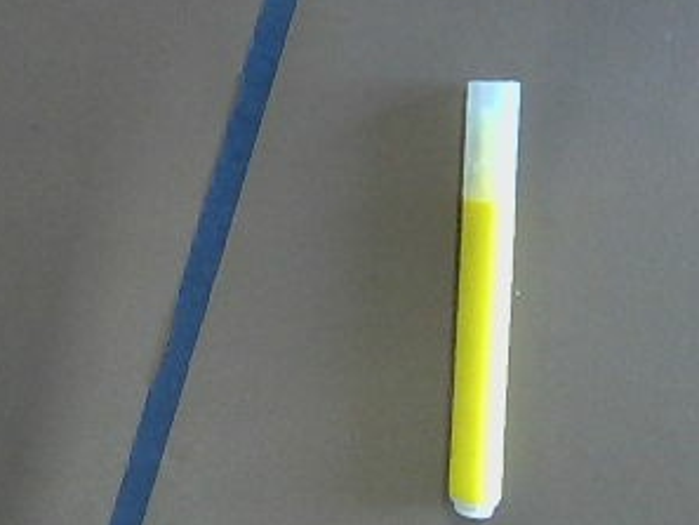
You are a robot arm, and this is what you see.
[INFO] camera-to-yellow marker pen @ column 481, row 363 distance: 343 mm
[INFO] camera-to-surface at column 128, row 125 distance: 329 mm
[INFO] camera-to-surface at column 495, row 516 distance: 356 mm
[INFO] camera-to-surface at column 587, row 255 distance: 347 mm
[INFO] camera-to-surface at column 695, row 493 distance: 361 mm
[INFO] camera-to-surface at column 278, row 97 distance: 332 mm
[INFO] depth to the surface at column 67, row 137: 327 mm
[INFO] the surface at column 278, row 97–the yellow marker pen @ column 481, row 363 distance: 102 mm
